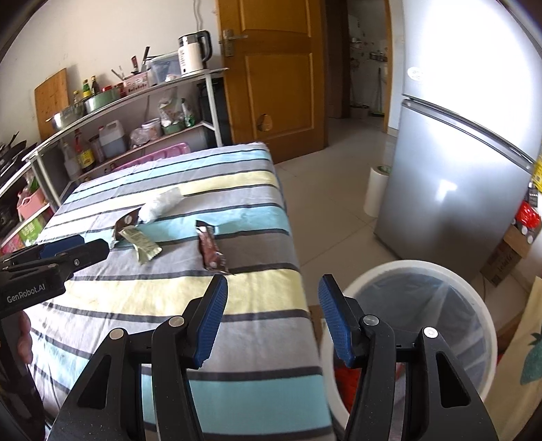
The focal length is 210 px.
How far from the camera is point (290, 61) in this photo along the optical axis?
111.7 centimetres

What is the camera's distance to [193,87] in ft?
3.873

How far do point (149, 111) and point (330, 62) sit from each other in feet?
7.300

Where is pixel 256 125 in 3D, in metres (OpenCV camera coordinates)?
(-0.091, -0.611, 1.281)

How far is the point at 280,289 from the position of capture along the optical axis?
18.4 centimetres

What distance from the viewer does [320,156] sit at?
159.8 cm

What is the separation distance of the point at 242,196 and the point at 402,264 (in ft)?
0.786

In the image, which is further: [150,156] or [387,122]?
[387,122]

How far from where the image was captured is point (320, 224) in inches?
39.46

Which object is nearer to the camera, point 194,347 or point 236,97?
point 194,347

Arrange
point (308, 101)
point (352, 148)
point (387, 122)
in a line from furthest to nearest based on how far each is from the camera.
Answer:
1. point (387, 122)
2. point (352, 148)
3. point (308, 101)

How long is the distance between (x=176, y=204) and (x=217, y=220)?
3.46 inches

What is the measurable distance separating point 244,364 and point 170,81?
114.9 centimetres

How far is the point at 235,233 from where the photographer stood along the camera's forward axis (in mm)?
244

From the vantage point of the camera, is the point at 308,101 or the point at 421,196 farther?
the point at 308,101

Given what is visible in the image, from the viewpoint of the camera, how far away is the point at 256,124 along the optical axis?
1.279 metres

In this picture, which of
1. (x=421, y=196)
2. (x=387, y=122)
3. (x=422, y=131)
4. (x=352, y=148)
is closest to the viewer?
(x=422, y=131)

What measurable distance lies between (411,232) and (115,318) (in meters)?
0.859

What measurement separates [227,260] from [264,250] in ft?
0.131

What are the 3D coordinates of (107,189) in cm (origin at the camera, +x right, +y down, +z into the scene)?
(-38.5, -7.6, 39.0)

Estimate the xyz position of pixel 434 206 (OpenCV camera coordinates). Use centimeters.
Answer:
(53.4, -5.0, 54.8)

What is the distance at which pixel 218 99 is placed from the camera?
3.657 feet

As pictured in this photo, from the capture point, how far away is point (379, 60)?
2.404 m
